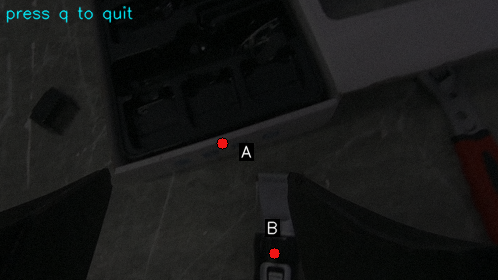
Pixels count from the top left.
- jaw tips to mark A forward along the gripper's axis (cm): 9
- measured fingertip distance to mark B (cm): 14
